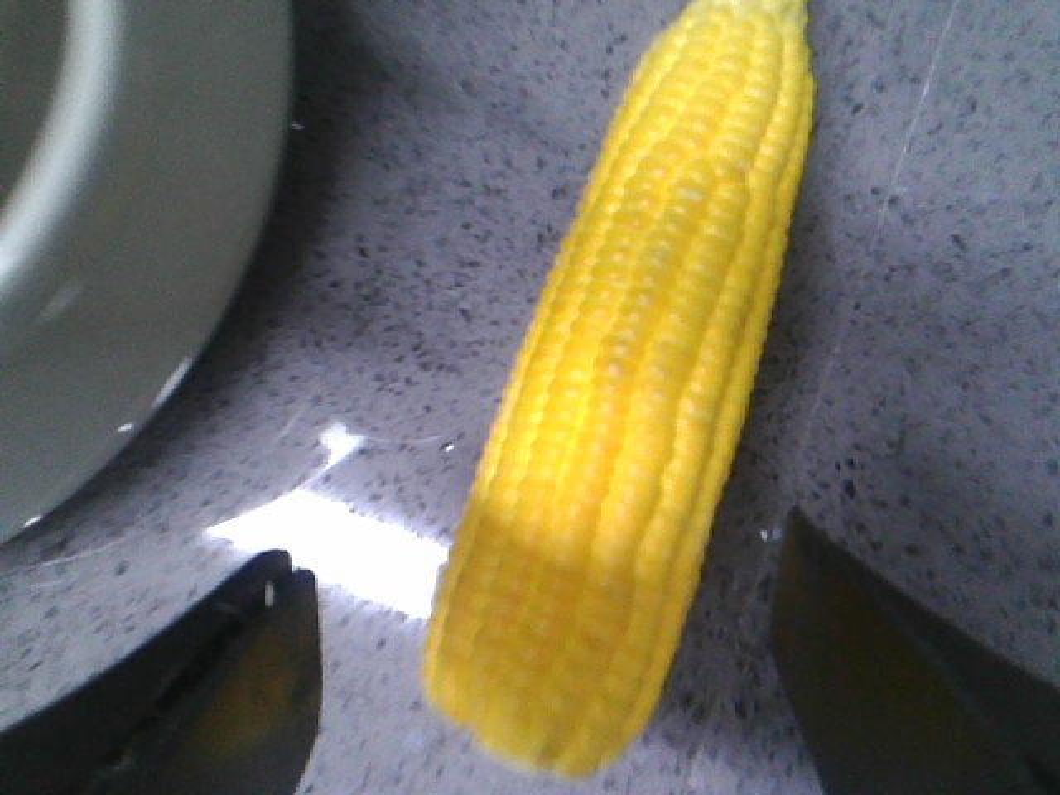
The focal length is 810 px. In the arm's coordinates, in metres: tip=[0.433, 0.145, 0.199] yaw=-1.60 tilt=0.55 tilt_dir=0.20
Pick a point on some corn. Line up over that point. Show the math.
Corn: at (568, 587)
Where the gripper would land: (572, 581)
Gap right in the picture ≈ -0.001 m
Gap up in the picture ≈ -0.001 m
Picture right, in the arm's axes = (cos(yaw), sin(yaw)) = (cos(-1.60), sin(-1.60)) = (-0.029, -1.000)
Picture up, in the arm's axes = (-sin(yaw), cos(yaw)) = (1.000, -0.029)
Move = gap right × picture right + gap up × picture up = -0.001 × (-0.029, -1.000) + (-0.001) × (1.000, -0.029) = (-0.001, 0.001) m
Goal = tip + move = (0.433, 0.145) + (-0.001, 0.001) = (0.432, 0.146) m
Length of the move = √((-0.001)² + 0.001²) = 0.001 m
Lined up before the move (within 0.02 m)? 0.001 < 0.02, so yes
